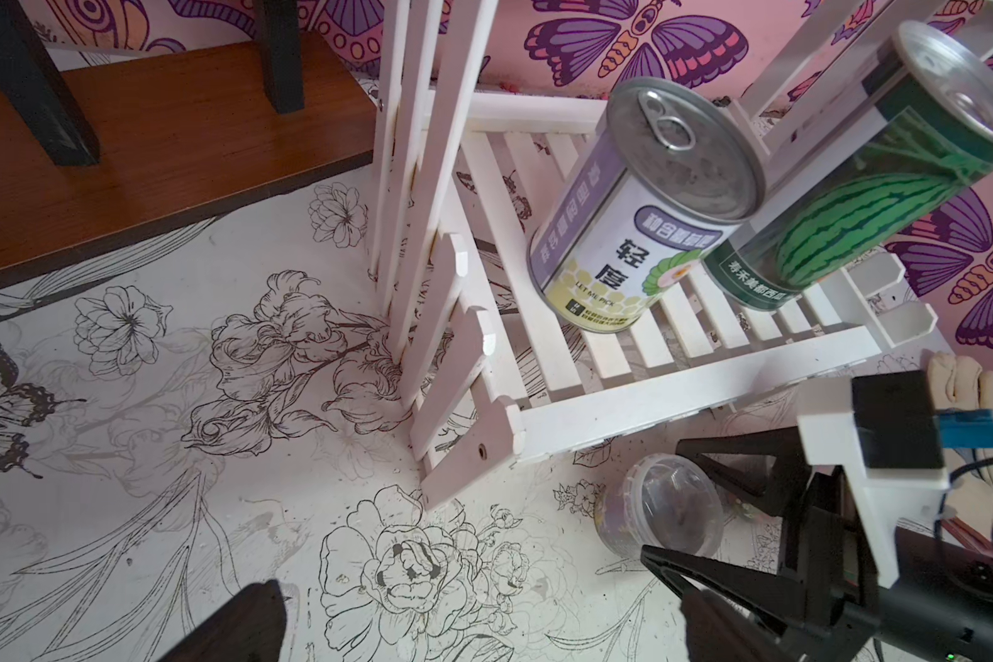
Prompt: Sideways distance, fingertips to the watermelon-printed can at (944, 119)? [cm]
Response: Right: 19 centimetres

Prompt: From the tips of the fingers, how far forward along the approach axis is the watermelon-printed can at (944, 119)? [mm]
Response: 131 millimetres

